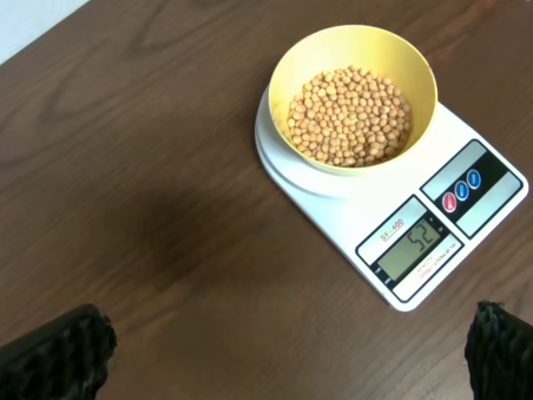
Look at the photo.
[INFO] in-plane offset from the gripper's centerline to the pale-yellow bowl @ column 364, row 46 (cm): right 6, up 4
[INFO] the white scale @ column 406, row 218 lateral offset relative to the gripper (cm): right 9
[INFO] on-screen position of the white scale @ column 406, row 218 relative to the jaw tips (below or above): above
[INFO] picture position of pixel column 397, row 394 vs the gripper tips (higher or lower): lower
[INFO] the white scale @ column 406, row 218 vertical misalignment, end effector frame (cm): down 8
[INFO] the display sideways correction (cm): right 9
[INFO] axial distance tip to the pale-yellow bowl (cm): 25
